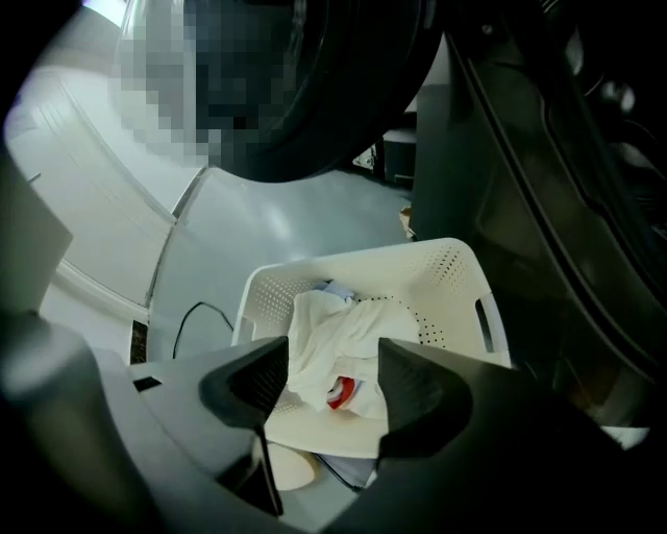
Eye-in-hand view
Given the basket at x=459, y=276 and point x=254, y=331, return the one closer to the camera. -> basket at x=459, y=276
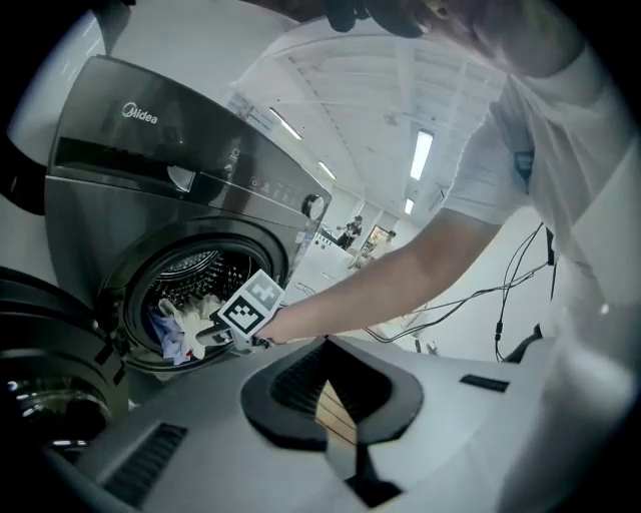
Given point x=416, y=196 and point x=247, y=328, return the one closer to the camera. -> point x=247, y=328
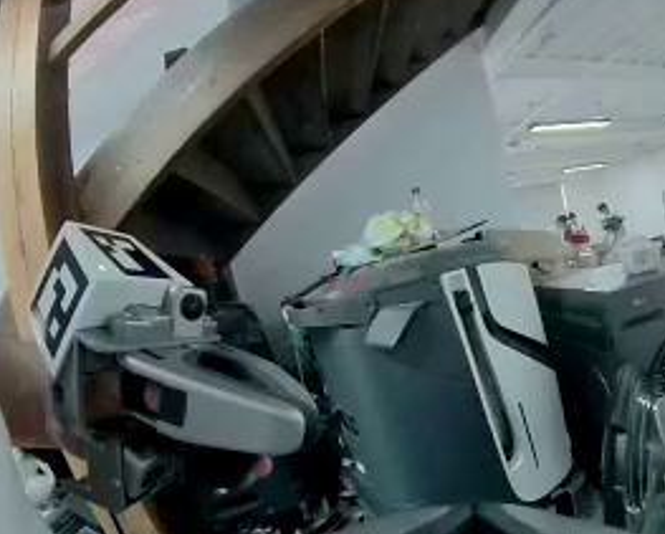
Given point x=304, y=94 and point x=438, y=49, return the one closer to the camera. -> point x=304, y=94
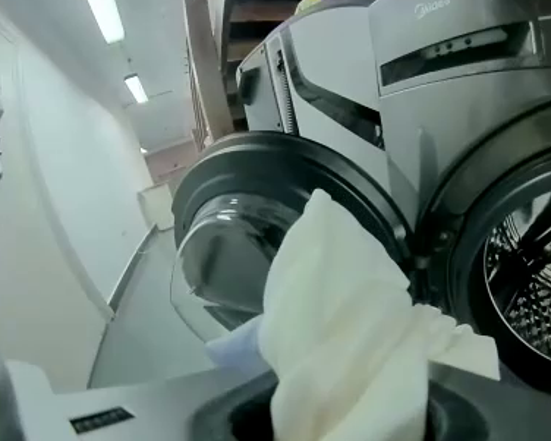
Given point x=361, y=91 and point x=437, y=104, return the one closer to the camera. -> point x=437, y=104
